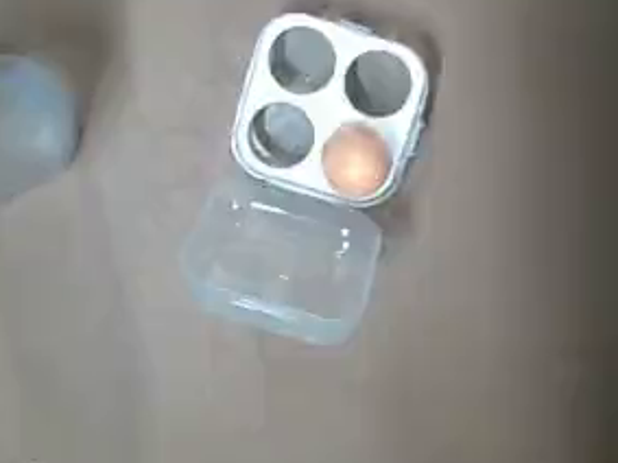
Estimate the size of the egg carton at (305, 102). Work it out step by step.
Actual size ≈ 10.9 cm
Endpoints: (243, 85), (418, 133)
Size in the image = √((418 - 243)² + (133 - 85)²) = 181 px
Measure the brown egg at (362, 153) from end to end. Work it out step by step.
Actual size ≈ 4.1 cm
Endpoints: (331, 185), (381, 136)
Size in the image = √((381 - 331)² + (185 - 136)²) = 70 px
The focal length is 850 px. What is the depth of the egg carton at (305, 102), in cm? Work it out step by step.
Depth = focal length × actual size / size in the image = 850 × 10.9 / 181 = 51.2 cm
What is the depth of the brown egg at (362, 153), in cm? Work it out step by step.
Depth = focal length × actual size / size in the image = 850 × 4.1 / 70 = 49.8 cm
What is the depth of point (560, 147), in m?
0.534
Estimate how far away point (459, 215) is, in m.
0.548
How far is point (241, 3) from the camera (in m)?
0.525
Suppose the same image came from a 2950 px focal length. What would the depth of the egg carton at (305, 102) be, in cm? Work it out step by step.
Depth = focal length × actual size / size in the image = 2950 × 10.9 / 181 = 177.7 cm
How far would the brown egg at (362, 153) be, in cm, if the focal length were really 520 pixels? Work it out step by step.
Depth = focal length × actual size / size in the image = 520 × 4.1 / 70 = 30.5 cm
